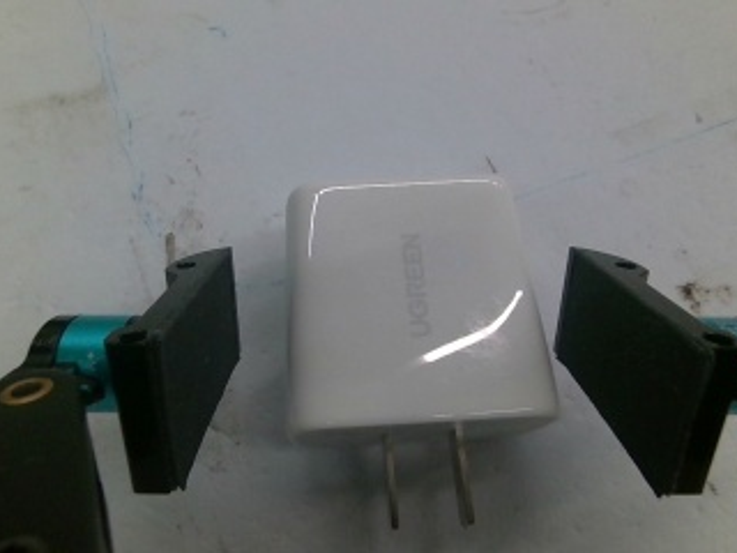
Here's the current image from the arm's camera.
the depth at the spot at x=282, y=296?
I'd estimate 11.7 centimetres.
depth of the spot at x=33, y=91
Looks like 14.2 centimetres.
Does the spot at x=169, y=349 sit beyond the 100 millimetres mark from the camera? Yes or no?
no
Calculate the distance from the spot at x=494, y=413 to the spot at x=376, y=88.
About 10.2 centimetres apart.
